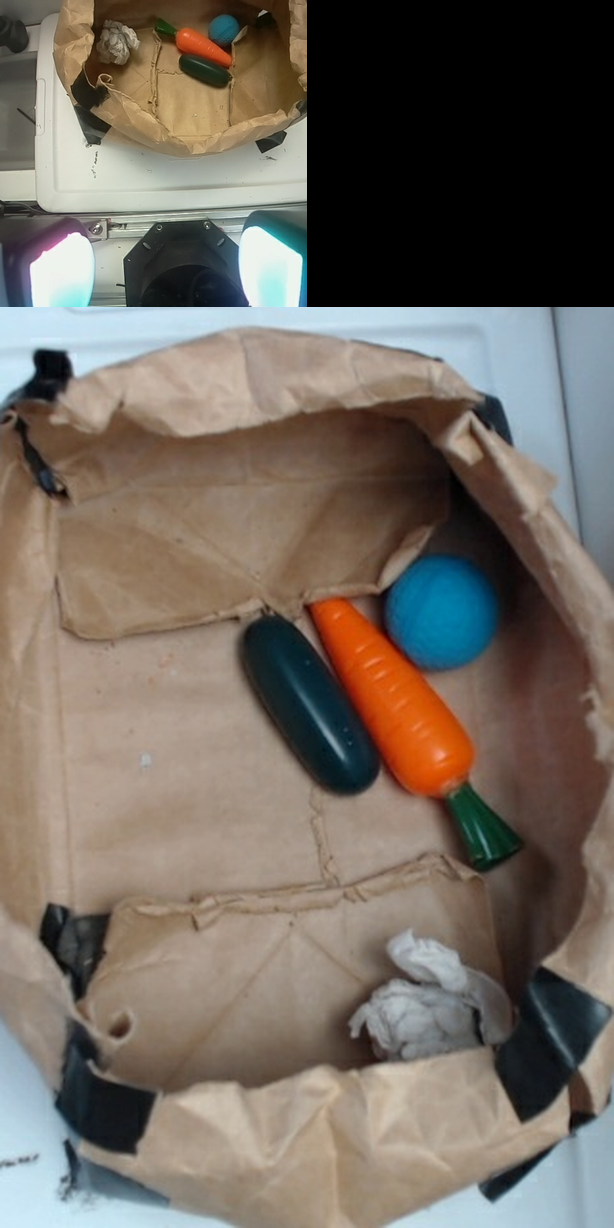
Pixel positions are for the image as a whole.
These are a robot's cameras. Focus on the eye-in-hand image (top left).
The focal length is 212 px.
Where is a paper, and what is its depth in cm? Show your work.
Position in the image: (117, 43)
Endpoints: (110, 62), (125, 25)
Size in pixels = sqrt((125 - 110)**2 + (62 - 25)**2) = 40 px
Actual size ~ 5.1 cm
Depth = focal length * actual size / size in pixels = 212 * 5.1 / 40 = 27.0 cm
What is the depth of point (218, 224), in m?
0.28
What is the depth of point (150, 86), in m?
0.29
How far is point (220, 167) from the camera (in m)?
0.29
